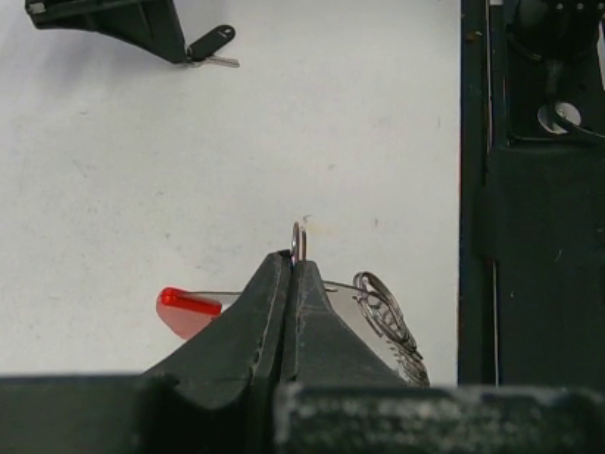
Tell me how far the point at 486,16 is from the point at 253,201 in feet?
0.833

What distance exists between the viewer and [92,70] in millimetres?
513

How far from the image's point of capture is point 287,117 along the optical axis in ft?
1.501

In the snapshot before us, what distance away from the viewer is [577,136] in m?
0.403

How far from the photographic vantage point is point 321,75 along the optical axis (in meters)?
0.472

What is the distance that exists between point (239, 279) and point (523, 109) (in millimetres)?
241

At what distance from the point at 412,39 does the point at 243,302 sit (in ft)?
1.372

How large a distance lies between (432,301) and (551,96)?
0.594 feet

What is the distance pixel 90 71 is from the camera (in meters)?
0.512

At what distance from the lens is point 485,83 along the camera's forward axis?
448 millimetres

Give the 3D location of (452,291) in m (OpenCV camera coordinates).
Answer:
(0.097, 0.041, 0.375)

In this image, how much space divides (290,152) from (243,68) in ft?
0.325

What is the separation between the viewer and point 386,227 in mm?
402

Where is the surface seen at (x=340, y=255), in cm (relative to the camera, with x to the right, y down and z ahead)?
(2.6, 1.9, 39.7)

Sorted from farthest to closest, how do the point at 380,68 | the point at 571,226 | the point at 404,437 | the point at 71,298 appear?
the point at 380,68 > the point at 71,298 > the point at 571,226 > the point at 404,437

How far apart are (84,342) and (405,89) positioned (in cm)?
30.2

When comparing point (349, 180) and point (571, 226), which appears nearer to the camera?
point (571, 226)

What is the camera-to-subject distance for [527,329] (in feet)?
1.171

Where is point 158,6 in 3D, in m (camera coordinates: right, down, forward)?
(-0.108, -0.166, 0.430)

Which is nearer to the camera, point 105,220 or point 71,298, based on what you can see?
point 71,298

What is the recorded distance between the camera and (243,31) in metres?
0.508

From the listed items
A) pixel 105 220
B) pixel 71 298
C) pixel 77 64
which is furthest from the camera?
pixel 77 64

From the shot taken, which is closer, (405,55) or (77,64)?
(405,55)
